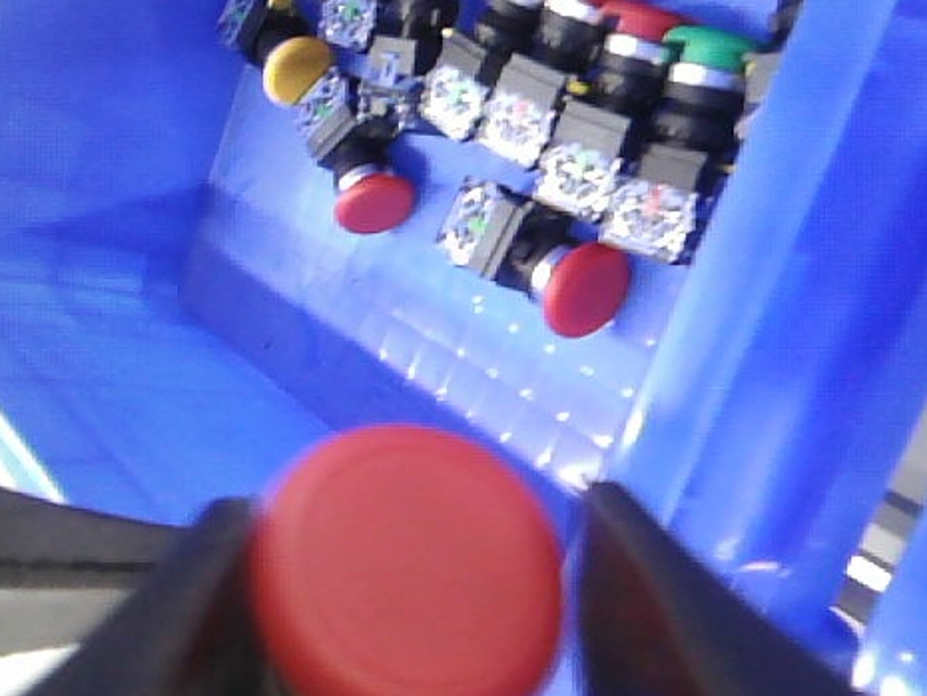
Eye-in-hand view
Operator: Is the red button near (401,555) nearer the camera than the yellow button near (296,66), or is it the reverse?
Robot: The closer one is the red button.
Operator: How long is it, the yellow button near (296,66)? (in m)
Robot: I'd put the yellow button near (296,66) at 0.036 metres.
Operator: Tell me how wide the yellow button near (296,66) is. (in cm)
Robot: 2.5 centimetres
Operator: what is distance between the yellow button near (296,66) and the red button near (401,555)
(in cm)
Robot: About 41.0 centimetres, straight-line.
